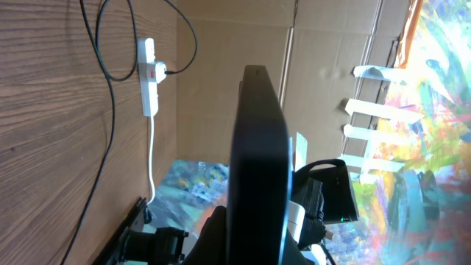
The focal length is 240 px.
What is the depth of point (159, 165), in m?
0.869
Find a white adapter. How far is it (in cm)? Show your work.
Location: (151, 68)
Opposite edges: (151, 38), (151, 116)
Size in the image = 116 - 38 = 78 px
True size ≈ 21.0 cm
Distance = focal length · true size / size in the image = 240 · 21.0 / 78 = 64.6 cm
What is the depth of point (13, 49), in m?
0.276
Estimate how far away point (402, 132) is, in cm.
104.6
